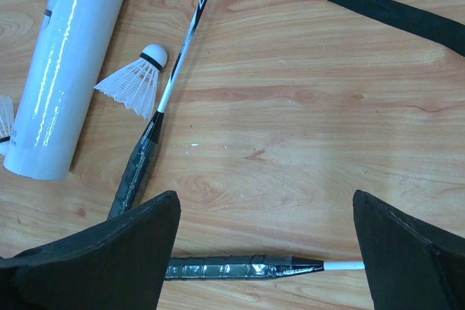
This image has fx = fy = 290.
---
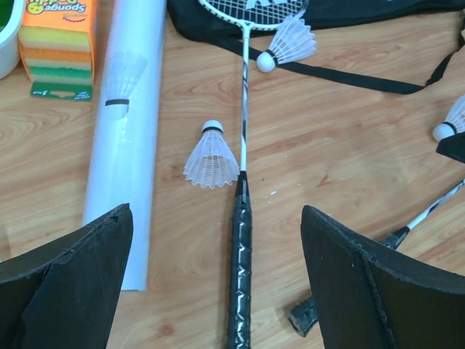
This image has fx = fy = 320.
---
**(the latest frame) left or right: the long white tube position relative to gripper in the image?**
Left.

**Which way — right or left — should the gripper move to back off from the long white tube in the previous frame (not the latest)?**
Right.

